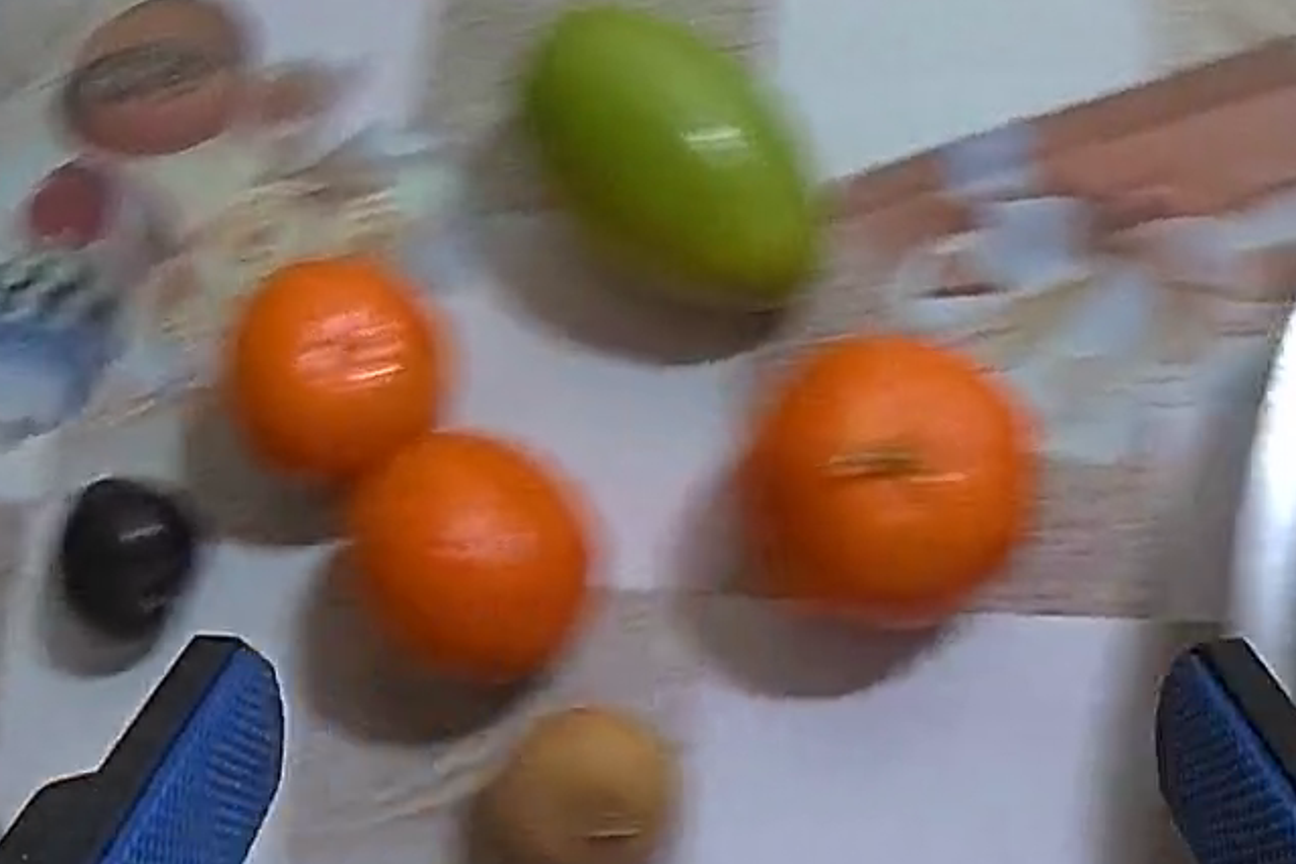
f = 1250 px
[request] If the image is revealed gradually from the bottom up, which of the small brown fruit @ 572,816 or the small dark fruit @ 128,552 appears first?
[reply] the small brown fruit
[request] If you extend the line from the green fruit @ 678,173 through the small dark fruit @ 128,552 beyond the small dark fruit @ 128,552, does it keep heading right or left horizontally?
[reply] left
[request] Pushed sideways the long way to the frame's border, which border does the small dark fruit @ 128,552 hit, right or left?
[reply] right
